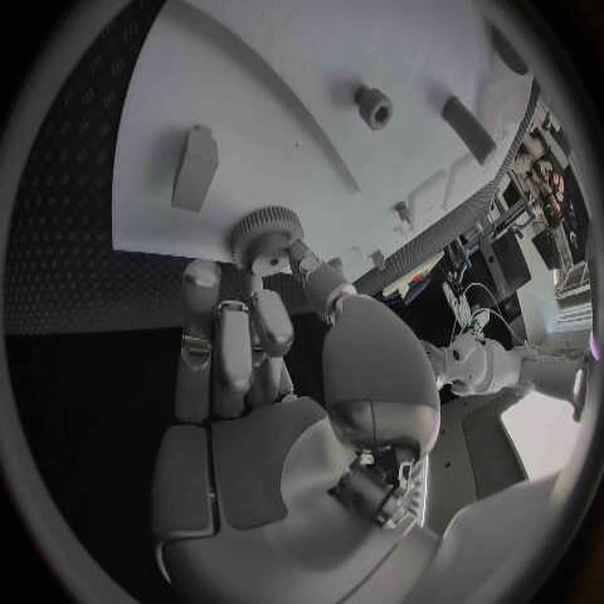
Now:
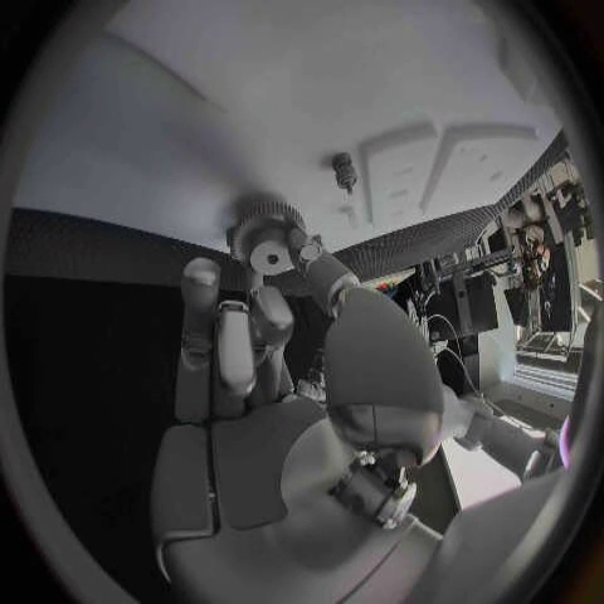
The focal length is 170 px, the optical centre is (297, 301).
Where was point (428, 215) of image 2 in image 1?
[448, 209]
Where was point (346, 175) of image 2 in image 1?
[405, 213]
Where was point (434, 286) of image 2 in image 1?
[465, 261]
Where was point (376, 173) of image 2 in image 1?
[417, 204]
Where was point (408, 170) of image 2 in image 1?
[433, 195]
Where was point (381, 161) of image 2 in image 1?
[420, 198]
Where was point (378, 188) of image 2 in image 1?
[417, 210]
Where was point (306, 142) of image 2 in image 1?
[385, 201]
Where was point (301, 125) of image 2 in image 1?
[385, 194]
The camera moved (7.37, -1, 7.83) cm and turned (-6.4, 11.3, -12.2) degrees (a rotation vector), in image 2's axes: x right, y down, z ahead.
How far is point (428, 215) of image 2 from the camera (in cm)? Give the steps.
In image 1: (448, 209)
Lens distortion: too large to triangulate
Depth by eye ≈ 18.1 cm
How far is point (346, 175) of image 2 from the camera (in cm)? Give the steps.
In image 1: (405, 213)
Lens distortion: too large to triangulate
Depth by eye ≈ 9.2 cm
